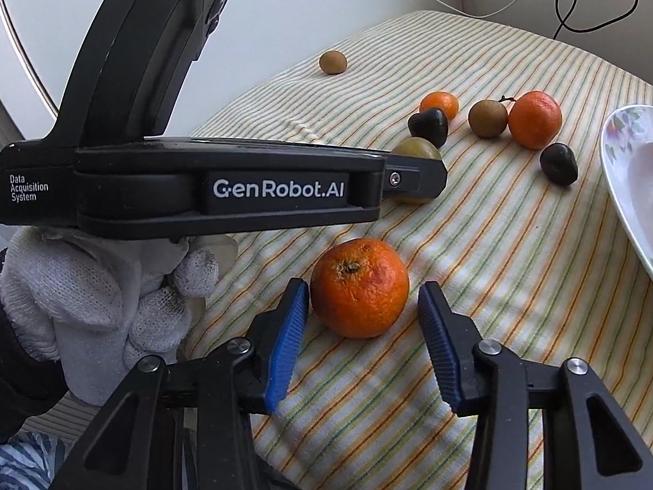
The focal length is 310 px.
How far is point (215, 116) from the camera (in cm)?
28.2
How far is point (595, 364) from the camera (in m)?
0.086
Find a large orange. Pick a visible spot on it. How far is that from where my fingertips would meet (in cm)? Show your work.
Where the fingertips would meet: pixel (362, 295), depth ≈ 12.9 cm
Large orange: pixel (358, 281), depth ≈ 10.5 cm
Ahead = object depth - fingertip depth = 10.5 - 12.9 = -2.4 cm
Right of the fingertips ≈ -0.1 cm
Down from the fingertips ≈ -1.2 cm
Straight-line distance = sqrt(ahead^2 + right^2 + down^2) = sqrt((-2.4)^2 + (-0.1)^2 + (-1.2)^2) = 2.7 cm
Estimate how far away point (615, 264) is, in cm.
10.9
